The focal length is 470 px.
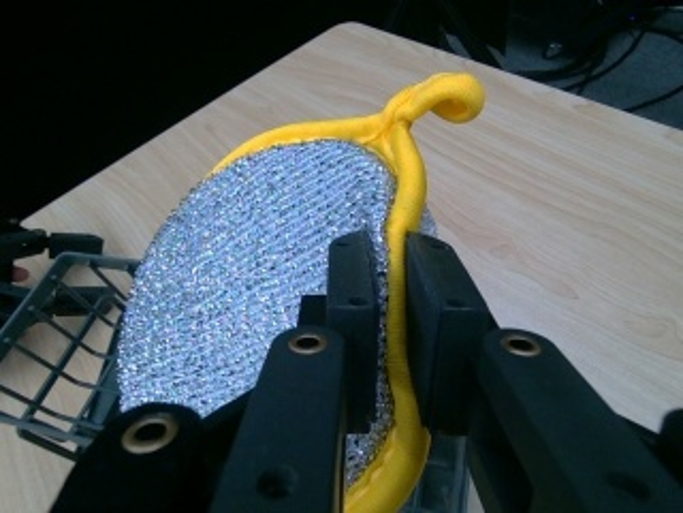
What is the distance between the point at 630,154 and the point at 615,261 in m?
0.107

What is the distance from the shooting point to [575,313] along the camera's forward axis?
0.281 meters

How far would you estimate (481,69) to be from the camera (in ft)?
1.519

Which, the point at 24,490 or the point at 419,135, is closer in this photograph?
the point at 24,490

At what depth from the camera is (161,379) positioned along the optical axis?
4.76 inches

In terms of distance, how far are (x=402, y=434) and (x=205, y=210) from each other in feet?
0.296

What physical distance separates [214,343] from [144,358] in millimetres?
24

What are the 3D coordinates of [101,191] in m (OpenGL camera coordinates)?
(-0.245, 0.067, -0.476)

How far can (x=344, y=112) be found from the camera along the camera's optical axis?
18.43 inches

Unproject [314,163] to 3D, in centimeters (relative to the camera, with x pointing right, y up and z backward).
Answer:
(-0.8, 2.6, -13.2)

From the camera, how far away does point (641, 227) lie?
0.308 m

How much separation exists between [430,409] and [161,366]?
0.076 m

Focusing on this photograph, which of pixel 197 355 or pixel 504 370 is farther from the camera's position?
pixel 197 355

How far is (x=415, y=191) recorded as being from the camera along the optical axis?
11.7cm

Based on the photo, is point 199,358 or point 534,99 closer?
point 199,358

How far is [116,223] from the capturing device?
43.8cm

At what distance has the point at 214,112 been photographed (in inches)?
20.60

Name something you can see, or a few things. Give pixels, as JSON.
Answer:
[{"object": "dark grey wire rack", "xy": [41, 345]}]
